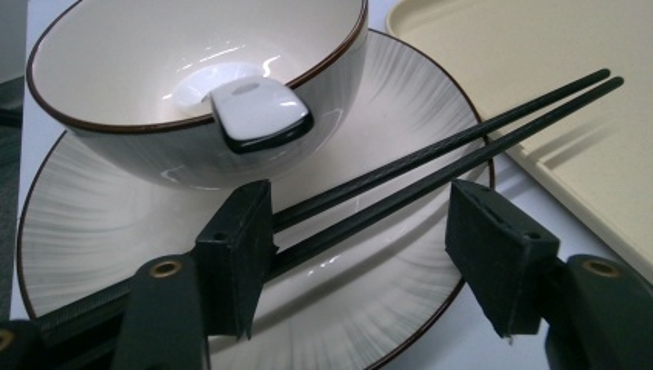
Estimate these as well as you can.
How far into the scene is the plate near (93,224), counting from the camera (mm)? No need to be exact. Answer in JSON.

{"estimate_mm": 142}

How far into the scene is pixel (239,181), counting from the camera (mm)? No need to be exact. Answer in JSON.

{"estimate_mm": 104}

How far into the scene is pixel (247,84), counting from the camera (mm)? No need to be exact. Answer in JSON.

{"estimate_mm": 77}

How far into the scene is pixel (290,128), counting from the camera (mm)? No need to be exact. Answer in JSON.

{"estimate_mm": 61}

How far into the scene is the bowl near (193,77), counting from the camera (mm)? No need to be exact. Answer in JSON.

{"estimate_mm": 157}

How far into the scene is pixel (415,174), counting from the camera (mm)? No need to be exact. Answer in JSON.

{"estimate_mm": 147}

